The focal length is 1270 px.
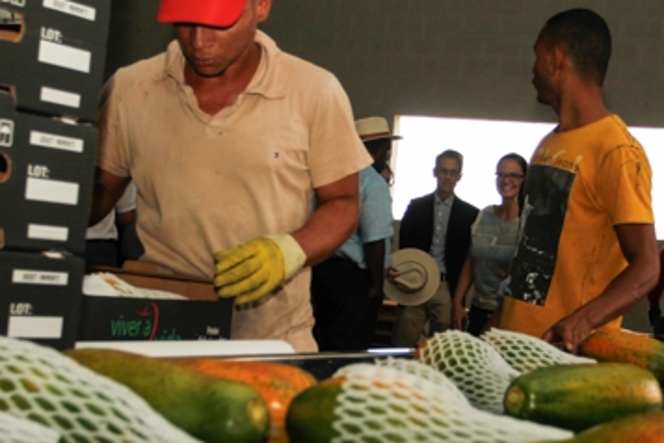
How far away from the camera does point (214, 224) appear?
3191mm

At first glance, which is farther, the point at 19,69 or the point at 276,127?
the point at 276,127

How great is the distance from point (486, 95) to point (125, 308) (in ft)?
31.7

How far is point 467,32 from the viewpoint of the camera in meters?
11.9

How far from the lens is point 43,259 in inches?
88.2

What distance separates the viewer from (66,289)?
227 cm

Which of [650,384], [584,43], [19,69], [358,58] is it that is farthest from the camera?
[358,58]

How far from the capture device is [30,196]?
2.22m

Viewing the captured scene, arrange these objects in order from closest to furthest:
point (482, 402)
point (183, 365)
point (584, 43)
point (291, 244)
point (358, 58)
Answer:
point (183, 365)
point (482, 402)
point (291, 244)
point (584, 43)
point (358, 58)

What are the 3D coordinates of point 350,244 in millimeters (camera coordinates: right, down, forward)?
(91, 113, 6160)

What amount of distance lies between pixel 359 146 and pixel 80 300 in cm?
116

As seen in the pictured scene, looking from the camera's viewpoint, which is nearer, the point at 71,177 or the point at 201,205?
the point at 71,177

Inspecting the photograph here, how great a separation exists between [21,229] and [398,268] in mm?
6607

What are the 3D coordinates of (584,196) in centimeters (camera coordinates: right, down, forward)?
(71, -7, 355)

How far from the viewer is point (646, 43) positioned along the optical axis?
11.1 metres

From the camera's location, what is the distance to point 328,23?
1254 cm

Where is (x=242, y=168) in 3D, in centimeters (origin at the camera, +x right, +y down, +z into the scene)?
(-22, -13, 317)

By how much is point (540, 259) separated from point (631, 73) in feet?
26.1

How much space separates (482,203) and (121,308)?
9527mm

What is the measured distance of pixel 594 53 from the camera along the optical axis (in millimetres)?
3715

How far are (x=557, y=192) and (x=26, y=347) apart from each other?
2.70 metres

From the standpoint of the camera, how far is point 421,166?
12240 millimetres

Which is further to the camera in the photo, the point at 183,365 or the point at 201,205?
the point at 201,205
